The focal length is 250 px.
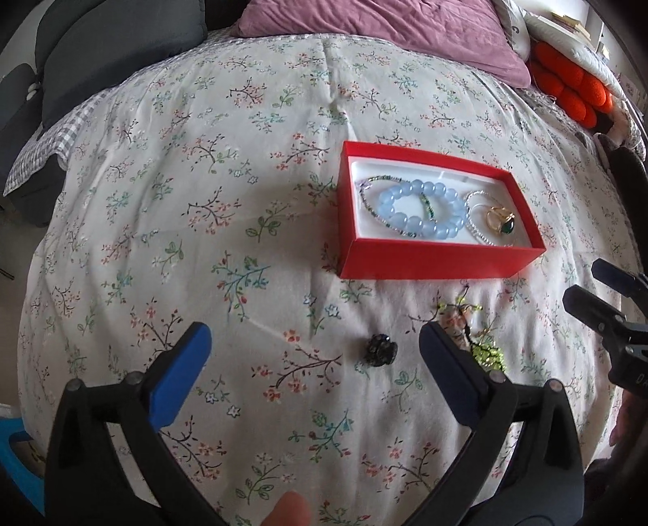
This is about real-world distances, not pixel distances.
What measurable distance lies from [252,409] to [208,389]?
3.3 centimetres

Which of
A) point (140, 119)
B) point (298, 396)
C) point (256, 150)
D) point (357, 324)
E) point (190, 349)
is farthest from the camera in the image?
point (140, 119)

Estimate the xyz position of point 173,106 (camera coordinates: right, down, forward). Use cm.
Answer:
(-21.6, -22.9, 29.0)

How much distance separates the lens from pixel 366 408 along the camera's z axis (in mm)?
144

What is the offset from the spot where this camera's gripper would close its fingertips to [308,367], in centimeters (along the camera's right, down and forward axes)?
(-0.3, 4.0, 2.4)

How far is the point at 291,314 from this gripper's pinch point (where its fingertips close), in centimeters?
4.3

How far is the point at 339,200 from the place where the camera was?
0.668ft

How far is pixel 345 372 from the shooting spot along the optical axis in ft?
0.509

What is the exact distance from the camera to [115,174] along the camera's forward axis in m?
0.259

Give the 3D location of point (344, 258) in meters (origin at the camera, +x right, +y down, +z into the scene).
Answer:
(0.021, 0.003, 0.165)

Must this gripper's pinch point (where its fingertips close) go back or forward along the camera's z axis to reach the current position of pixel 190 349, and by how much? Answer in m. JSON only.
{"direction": "back", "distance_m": 0.045}

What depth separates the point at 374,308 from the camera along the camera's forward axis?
178mm

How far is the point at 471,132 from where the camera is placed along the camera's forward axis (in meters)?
0.280

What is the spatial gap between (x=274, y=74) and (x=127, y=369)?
1.270 ft

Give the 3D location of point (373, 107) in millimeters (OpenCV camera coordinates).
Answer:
(77, -190, 274)

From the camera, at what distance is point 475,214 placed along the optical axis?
182 millimetres

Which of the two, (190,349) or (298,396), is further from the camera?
(298,396)

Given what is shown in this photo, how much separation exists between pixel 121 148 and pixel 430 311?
46.7 centimetres

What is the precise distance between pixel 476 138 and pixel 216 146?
348 mm

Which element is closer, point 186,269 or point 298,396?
point 298,396

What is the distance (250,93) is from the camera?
0.925 ft

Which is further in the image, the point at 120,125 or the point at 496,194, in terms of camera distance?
the point at 120,125

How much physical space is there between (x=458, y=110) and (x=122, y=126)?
0.558m

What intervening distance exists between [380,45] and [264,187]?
0.388m

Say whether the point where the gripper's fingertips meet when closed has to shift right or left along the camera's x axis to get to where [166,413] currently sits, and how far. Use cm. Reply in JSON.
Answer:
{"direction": "left", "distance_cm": 4.8}

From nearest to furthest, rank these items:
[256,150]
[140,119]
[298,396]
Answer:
[298,396] → [256,150] → [140,119]

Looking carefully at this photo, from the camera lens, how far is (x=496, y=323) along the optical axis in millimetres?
170
